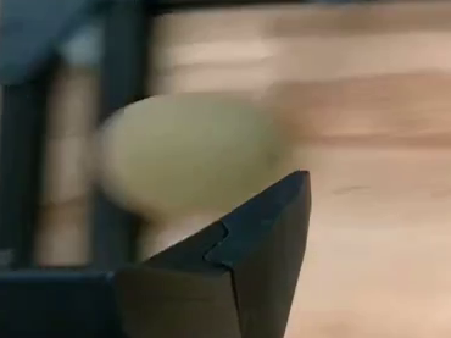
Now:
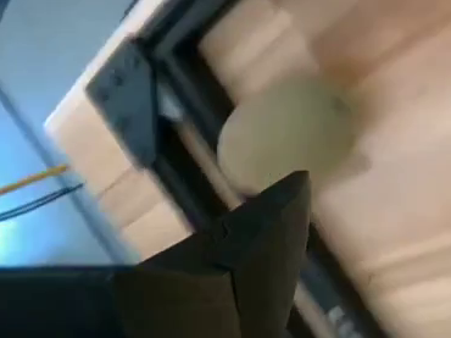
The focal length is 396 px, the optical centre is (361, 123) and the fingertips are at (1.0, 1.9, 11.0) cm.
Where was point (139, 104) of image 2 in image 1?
[45, 20]
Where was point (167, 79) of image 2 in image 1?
[105, 21]
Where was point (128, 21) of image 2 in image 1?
out of view
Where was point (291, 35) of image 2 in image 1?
[261, 68]
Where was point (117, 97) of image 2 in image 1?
out of view
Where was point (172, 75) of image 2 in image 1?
[111, 20]
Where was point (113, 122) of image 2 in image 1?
out of view
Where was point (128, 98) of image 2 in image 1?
[38, 6]
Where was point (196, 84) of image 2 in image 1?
[131, 46]
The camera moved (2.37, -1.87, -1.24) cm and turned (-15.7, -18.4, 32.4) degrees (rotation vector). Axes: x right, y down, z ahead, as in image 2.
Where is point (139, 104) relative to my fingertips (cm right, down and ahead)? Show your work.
Match in image 1: (45, 20)
Lens distortion: small
Without the rotation = (45, 20) rotated by (15.7, 18.4, -32.4) degrees = (170, 66)
Disparity in y = 66 − 104 = -38 px
Pixels from centre = 66 − 123 = -57 px
Depth = (focal length × move down − pixels from centre × move ahead) / disparity = (396 × (-1.87) − (-57) × (-1.24)) / (-38) = (-740.52 − 70.68) / (-38) = -811.2 / (-38) = 21.3 cm
Right of the camera = (x − centre x) × depth / focal length = (139 − 361) × 21.3 / 396 = -11.9 cm
Down from the camera = (y − centre y) × depth / focal length = (104 − 123) × 21.3 / 396 = -1.0 cm
From the fingertips = (right, down, depth) − fingertips = (-11.9, -1.0, 21.3) − (1.0, 1.9, 11.0) = (-12.9, -2.9, 10.3) cm
Between the fingers? no
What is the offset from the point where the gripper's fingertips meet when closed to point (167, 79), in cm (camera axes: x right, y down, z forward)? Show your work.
Match in image 1: (105, 21)
Lens distortion: small
Without the rotation = (105, 21) rotated by (15.7, 18.4, -32.4) degrees = (204, 38)
Disparity in y = 38 − 79 = -41 px
Pixels from centre = 38 − 123 = -85 px
Depth = (focal length × move down − pixels from centre × move ahead) / disparity = (396 × (-1.87) − (-85) × (-1.24)) / (-41) = (-740.52 − 105.4) / (-41) = -845.92 / (-41) = 20.6 cm
Right of the camera = (x − centre x) × depth / focal length = (167 − 361) × 20.6 / 396 = -10.1 cm
Down from the camera = (y − centre y) × depth / focal length = (79 − 123) × 20.6 / 396 = -2.3 cm
From the fingertips = (right, down, depth) − fingertips = (-10.1, -2.3, 20.6) − (1.0, 1.9, 11.0) = (-11.1, -4.2, 9.6) cm
Between the fingers? no
